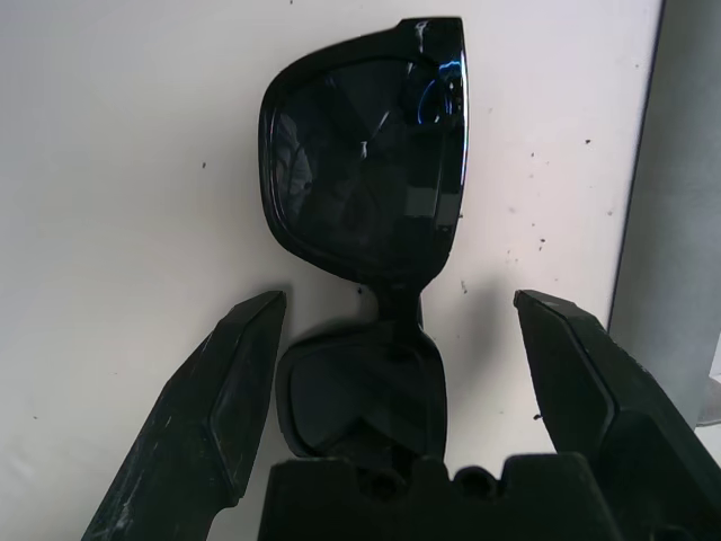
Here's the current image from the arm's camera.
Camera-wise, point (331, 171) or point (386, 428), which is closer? point (331, 171)
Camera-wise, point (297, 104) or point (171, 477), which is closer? point (171, 477)
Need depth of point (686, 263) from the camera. about 140mm
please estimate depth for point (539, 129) about 143mm
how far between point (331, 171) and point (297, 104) about 20mm
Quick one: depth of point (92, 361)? about 138mm
